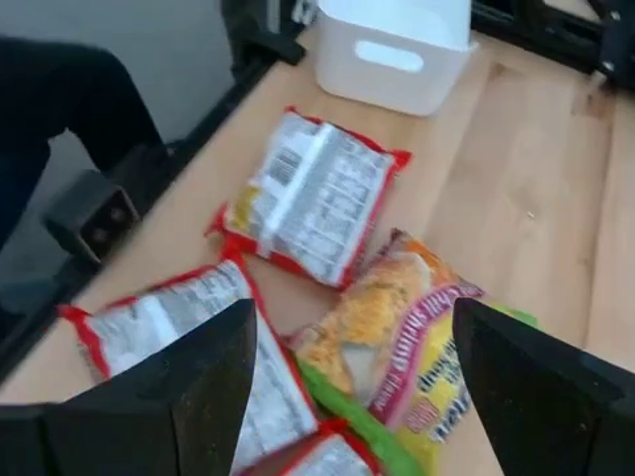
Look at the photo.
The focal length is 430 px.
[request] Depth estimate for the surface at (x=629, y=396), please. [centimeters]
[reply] Maybe 6.0 cm.
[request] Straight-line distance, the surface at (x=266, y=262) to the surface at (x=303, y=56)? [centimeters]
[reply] Around 23.4 cm, point to point.
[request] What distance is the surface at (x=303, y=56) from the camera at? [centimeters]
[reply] 43.2 cm from the camera.
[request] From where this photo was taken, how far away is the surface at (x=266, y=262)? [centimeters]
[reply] It's about 31.5 cm away.
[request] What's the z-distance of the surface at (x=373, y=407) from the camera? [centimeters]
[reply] Roughly 24.3 cm.
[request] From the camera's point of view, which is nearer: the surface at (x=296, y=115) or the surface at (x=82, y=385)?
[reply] The surface at (x=82, y=385) is closer to the camera.
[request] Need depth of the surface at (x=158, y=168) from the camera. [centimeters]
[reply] Its depth is about 33.6 cm.
